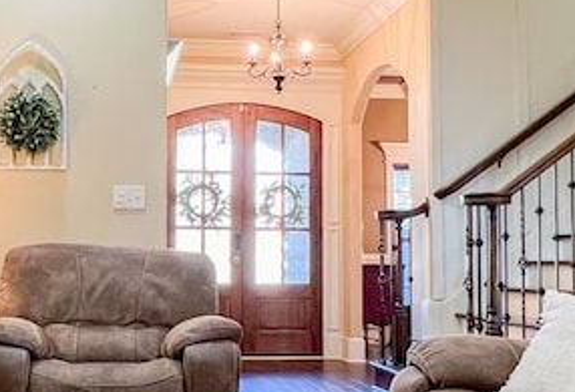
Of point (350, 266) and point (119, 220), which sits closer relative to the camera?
point (119, 220)

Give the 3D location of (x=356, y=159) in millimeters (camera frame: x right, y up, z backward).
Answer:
(633, 340, -7455)

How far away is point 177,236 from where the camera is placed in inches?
285

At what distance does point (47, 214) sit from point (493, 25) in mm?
3312

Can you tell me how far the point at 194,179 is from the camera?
7317mm

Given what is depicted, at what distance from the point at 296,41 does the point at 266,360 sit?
3.01 m

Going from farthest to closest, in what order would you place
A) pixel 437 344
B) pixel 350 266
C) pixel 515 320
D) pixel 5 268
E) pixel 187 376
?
pixel 350 266 > pixel 515 320 > pixel 5 268 > pixel 187 376 > pixel 437 344

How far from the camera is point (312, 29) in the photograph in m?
7.00

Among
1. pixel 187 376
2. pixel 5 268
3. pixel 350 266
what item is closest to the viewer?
pixel 187 376

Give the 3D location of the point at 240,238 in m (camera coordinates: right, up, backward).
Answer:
(-0.47, -0.41, -7.34)

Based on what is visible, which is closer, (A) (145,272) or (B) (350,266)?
(A) (145,272)

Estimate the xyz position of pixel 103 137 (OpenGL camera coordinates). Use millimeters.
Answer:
(-989, 314, -4012)

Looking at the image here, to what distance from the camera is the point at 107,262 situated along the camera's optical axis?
353 cm

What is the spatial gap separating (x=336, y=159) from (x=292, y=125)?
547mm

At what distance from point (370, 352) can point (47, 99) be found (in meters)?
4.05

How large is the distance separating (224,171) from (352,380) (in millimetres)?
2438

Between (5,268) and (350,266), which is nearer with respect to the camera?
(5,268)

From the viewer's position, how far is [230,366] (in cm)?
298

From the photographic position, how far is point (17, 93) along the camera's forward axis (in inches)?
154

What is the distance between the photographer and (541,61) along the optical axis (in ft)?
18.2

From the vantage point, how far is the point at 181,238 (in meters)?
7.25

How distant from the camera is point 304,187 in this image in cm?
753

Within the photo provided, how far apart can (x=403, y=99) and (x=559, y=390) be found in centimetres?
699
